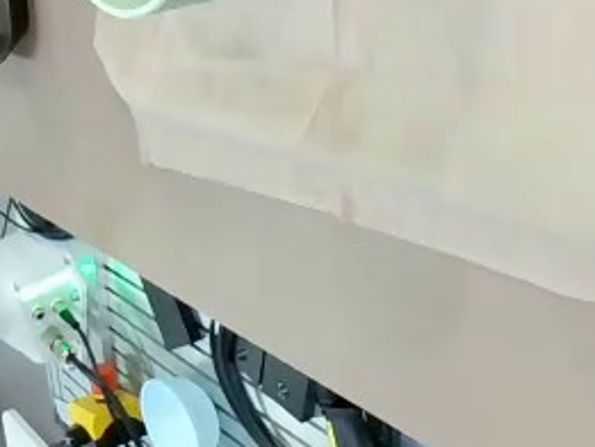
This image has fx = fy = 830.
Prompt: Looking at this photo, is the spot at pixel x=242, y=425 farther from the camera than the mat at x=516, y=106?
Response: yes

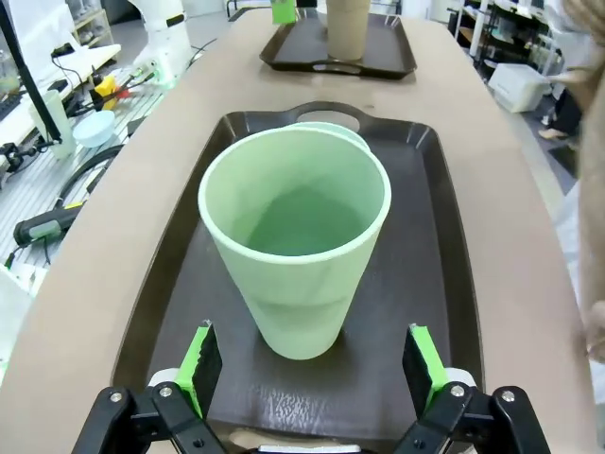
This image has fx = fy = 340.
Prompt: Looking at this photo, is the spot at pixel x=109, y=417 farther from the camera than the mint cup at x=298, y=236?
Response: no

